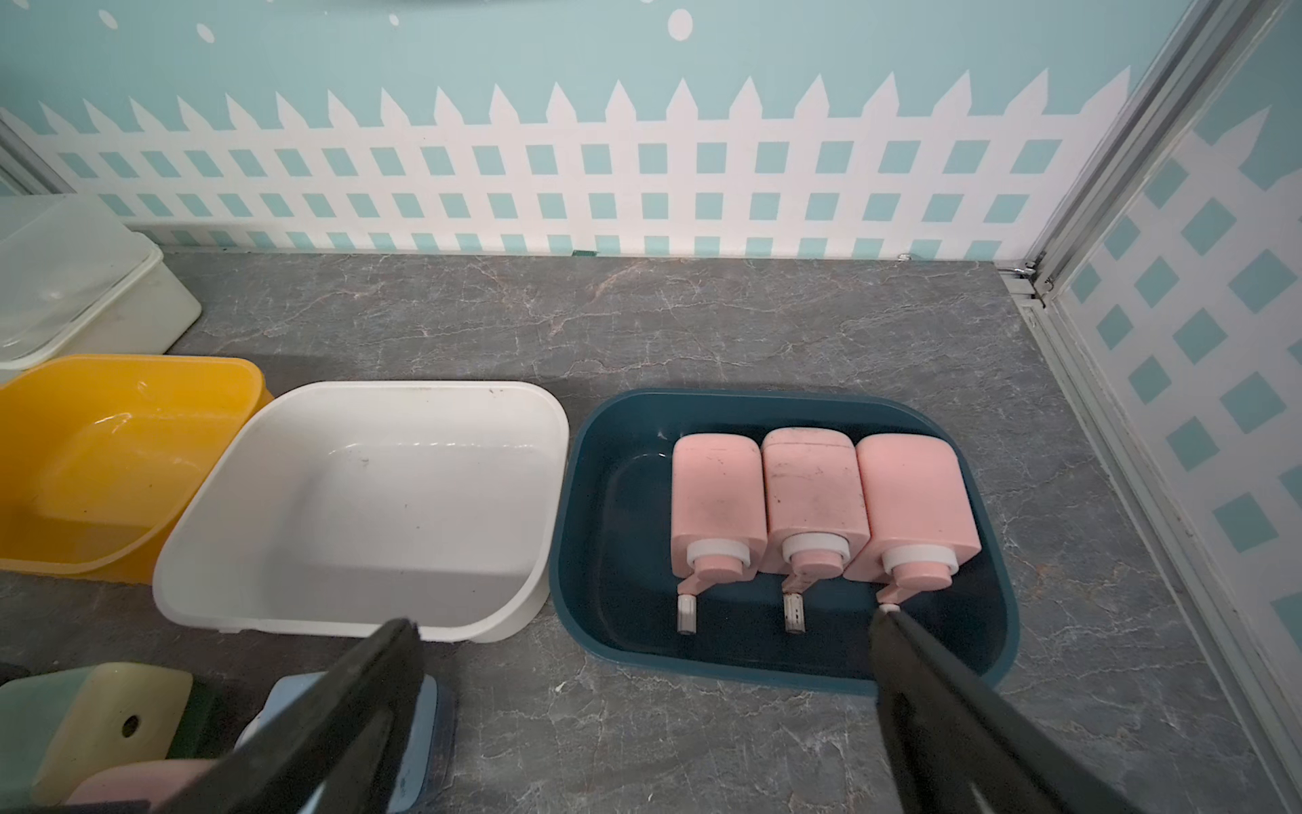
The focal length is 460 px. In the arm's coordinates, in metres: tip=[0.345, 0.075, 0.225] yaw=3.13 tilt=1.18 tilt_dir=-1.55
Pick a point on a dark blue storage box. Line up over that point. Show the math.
Dark blue storage box: at (740, 401)
Where the gripper would land: (669, 757)
Error right in the image ≈ 0.057 m
Error up in the image ≈ 0.184 m
Image right, in the arm's axes = (cos(yaw), sin(yaw)) = (cos(3.13), sin(3.13)) = (-1.000, 0.012)
Image up, in the arm's axes = (-sin(yaw), cos(yaw)) = (-0.012, -1.000)
Move = error right · image right + error up · image up = 0.057 · (-1.000, 0.012) + 0.184 · (-0.012, -1.000) = (-0.059, -0.183) m
New position = tip + move = (0.345, 0.075) + (-0.059, -0.183) = (0.286, -0.108) m
Length of the move = √((-0.059)² + (-0.183)²) = 0.192 m
Lined up already (within 0.02 m)? 0.192 ≥ 0.02, so no
